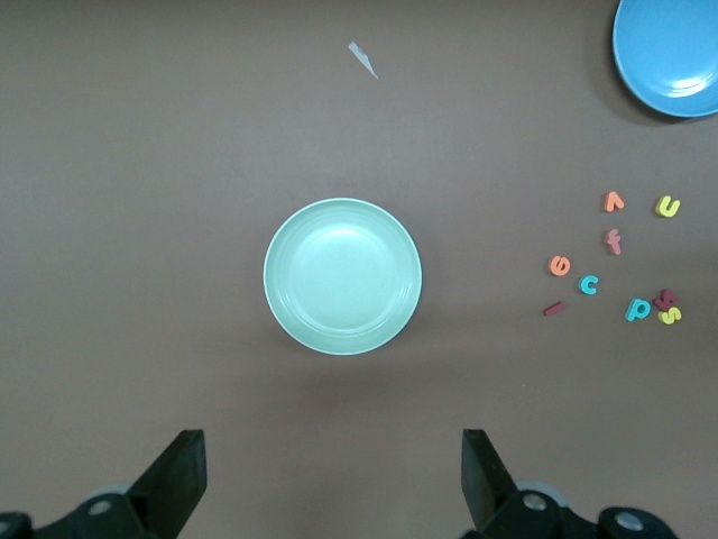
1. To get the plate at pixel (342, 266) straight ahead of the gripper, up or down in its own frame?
up
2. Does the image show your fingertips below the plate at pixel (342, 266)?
yes
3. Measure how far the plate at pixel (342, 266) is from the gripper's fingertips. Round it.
40 cm
